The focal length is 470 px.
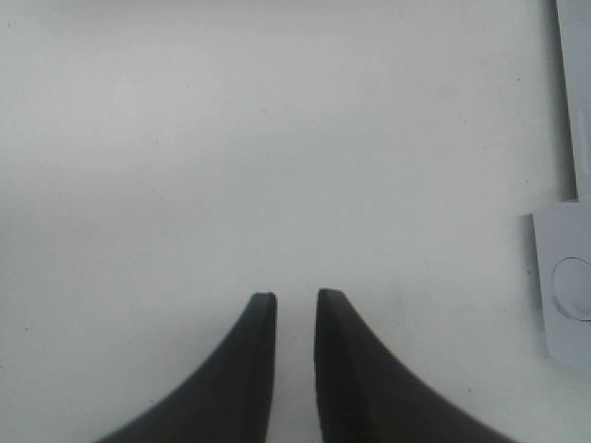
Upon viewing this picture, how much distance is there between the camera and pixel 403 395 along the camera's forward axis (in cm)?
7.4

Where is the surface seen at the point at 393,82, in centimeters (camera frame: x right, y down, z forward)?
(6.2, -8.8, 29.4)

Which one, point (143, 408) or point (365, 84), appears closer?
point (143, 408)

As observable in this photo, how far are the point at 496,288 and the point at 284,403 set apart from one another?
153mm

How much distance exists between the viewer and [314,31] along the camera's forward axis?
283 mm

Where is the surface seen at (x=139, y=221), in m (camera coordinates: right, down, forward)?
(-0.086, 0.000, 0.260)

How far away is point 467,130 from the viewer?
1.002 feet

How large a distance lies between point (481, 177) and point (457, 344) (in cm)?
10.8

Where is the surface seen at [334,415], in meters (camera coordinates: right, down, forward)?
(0.008, 0.039, 0.097)

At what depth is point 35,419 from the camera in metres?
0.248

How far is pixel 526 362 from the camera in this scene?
0.313 m

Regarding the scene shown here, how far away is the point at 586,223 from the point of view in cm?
26.1

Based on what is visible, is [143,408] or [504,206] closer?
[143,408]

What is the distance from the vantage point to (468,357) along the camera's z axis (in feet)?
0.996

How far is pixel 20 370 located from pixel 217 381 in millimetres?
218

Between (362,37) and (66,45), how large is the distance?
171 millimetres

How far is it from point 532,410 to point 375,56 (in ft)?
0.821

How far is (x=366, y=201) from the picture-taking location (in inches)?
11.40

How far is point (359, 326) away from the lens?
0.099m

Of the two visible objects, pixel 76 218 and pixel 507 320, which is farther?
pixel 507 320

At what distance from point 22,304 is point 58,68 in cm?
12.6
